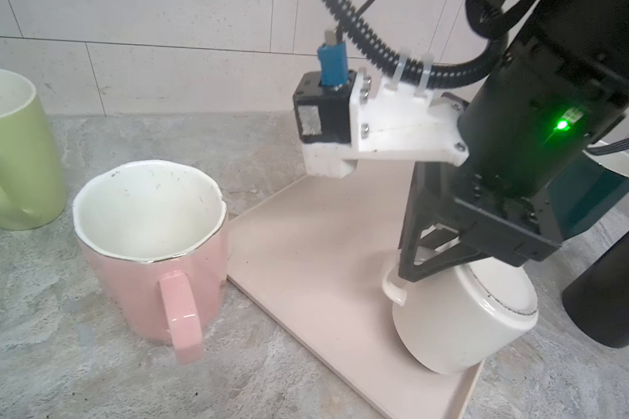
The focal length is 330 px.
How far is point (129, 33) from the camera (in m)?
0.42
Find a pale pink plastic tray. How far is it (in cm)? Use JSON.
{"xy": [333, 261], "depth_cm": 34.6}
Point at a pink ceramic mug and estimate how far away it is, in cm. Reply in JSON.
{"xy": [159, 272], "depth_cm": 18.3}
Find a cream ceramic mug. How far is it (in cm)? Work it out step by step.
Position in the image: (460, 323)
Endpoints: (394, 326), (537, 307)
Size in the image = √((537 − 394)² + (326 − 307)²) = 144 px
Physical size ≈ 10.5 cm
Distance = focal length × physical size ÷ size in the image = 330 × 10.5 ÷ 144 = 24.1 cm
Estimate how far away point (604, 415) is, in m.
0.30
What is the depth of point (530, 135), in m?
0.16
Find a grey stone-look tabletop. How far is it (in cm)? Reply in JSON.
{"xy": [24, 380], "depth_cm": 22.5}
